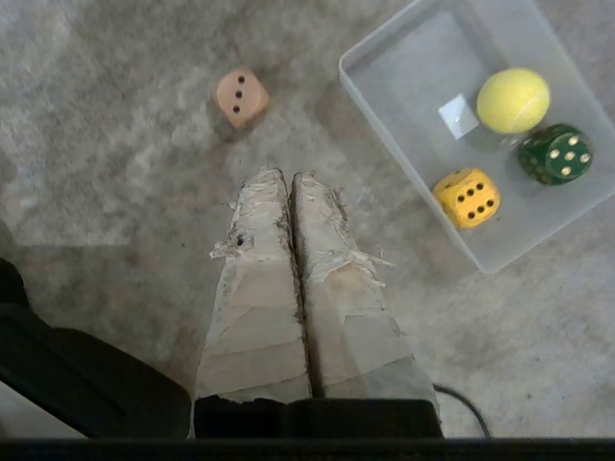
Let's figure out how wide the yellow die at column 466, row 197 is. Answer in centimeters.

Probably around 5.6 cm.

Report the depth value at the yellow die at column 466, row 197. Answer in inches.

Approximately 17.9 in.

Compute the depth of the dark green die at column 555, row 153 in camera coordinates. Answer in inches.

It's roughly 17.5 in from the lens.

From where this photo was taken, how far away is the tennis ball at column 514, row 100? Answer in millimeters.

Roughly 435 mm.

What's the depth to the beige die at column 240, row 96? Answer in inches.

The camera is 17.9 in from the beige die at column 240, row 96.

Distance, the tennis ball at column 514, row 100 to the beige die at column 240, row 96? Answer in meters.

It comes to 0.271 m.

